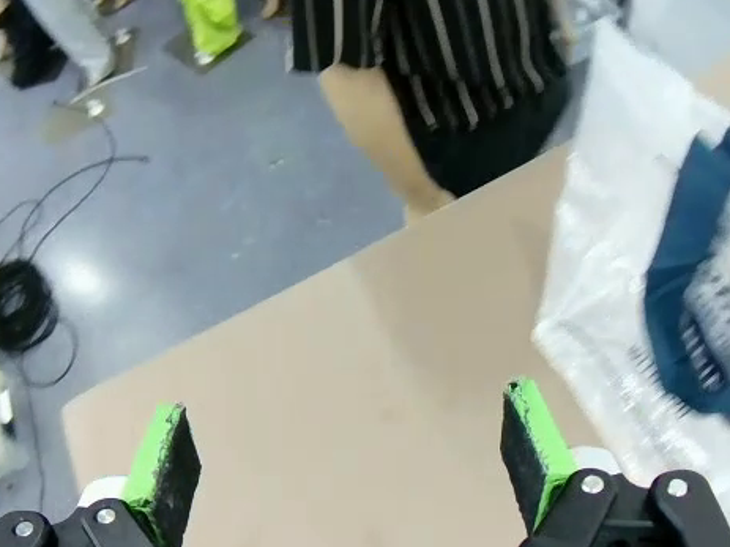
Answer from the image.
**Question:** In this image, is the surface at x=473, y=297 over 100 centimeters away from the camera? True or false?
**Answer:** false

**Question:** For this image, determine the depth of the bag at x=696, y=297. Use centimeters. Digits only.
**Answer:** 35.6

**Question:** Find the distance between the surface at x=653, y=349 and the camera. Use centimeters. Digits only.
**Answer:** 38.4

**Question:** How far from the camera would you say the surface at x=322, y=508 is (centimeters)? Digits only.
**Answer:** 48.0

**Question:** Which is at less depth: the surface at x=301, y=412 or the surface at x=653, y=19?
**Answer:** surface at x=301, y=412

